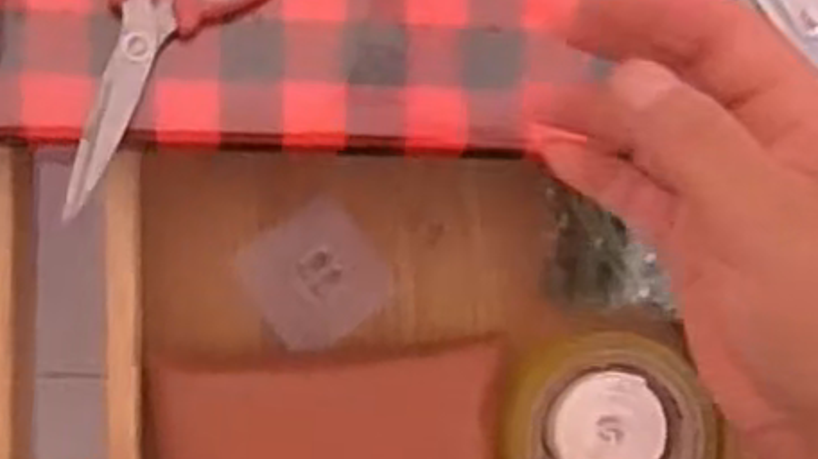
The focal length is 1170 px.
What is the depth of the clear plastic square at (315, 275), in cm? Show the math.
Edges: (256, 315), (373, 244)
Real span ≈ 6.8 cm
Span in pixels = √((373 - 256)² + (315 - 244)²) = 137 px
Distance from the camera = focal length · real span / span in pixels = 1170 · 6.8 / 137 = 58.1 cm
